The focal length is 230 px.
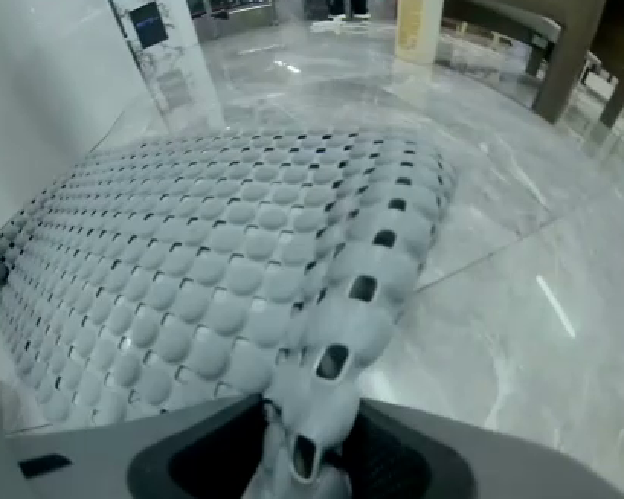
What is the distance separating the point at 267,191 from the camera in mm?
162

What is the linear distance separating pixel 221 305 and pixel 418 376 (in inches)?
4.46

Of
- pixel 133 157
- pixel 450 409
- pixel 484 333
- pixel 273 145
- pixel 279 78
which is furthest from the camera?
pixel 279 78

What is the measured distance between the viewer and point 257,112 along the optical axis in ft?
1.028

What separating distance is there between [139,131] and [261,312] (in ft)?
1.523

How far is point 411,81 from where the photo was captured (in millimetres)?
380

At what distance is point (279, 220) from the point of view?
148 mm

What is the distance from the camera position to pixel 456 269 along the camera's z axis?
13.5cm

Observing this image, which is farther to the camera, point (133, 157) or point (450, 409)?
point (133, 157)

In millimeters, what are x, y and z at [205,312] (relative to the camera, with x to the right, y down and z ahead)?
(-62, 35, 121)

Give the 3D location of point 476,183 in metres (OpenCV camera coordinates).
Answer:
(0.153, -0.066, 0.189)

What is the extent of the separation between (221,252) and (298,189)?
0.067m

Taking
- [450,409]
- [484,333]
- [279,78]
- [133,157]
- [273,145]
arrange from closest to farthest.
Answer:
[450,409]
[484,333]
[273,145]
[133,157]
[279,78]

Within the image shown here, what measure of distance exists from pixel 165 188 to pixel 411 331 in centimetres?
22.1

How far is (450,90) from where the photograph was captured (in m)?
0.358

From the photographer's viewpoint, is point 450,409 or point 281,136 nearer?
point 450,409

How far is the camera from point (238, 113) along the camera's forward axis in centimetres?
31.9

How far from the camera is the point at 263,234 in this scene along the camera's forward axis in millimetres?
143

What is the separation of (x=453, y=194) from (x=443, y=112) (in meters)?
0.202

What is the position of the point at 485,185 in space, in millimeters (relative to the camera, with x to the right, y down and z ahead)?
(163, -65, 188)

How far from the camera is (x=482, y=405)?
8.5 centimetres

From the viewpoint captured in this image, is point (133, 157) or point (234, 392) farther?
point (133, 157)

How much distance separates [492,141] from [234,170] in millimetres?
306
